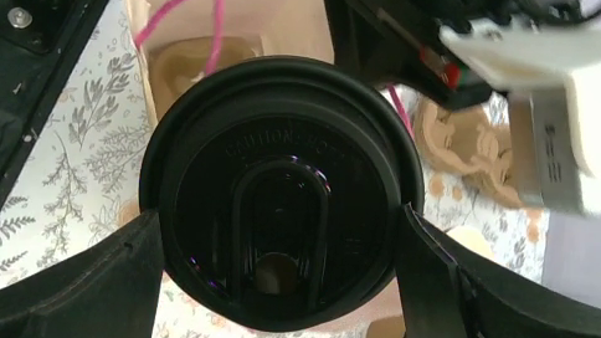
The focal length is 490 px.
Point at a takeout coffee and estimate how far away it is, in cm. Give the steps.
Position in the image: (280, 191)
Endpoints: (232, 67), (333, 318)
Size in pixels = sqrt((333 - 232)^2 + (318 - 67)^2) = 271 px
Real size: about 8.0 cm
Depth = focal length * real size / size in pixels = 490 * 8.0 / 271 = 14.5 cm
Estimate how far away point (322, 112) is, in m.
0.134
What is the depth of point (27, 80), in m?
0.456
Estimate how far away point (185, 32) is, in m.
0.389
